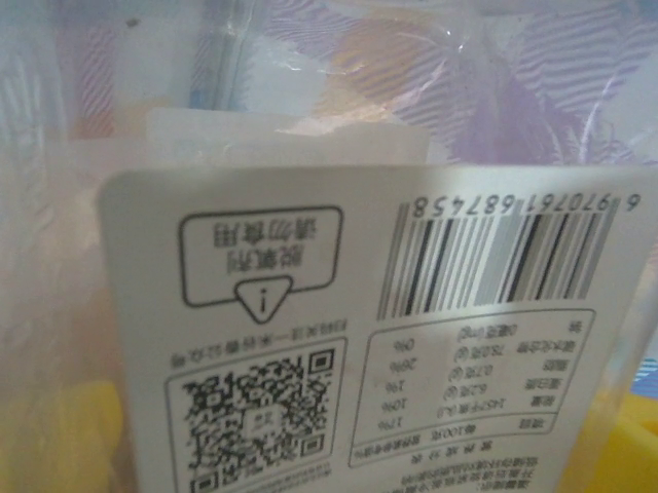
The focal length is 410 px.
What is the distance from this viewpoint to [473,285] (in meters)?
0.077

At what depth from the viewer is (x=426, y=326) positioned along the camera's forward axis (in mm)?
77

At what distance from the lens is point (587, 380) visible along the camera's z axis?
0.283 feet

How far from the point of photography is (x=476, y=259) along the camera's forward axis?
2.96 inches

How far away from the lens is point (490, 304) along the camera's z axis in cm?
7.9

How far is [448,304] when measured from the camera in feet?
0.252

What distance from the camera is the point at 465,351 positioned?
0.080 m

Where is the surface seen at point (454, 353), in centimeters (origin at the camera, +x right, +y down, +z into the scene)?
(2.6, 2.1, 8.0)

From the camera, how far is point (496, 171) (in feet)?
0.232

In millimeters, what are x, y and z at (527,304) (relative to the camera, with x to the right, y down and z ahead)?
(41, 11, 80)

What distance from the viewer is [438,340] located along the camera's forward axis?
0.078 metres

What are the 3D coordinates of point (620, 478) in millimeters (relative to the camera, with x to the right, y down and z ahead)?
(49, 38, 66)
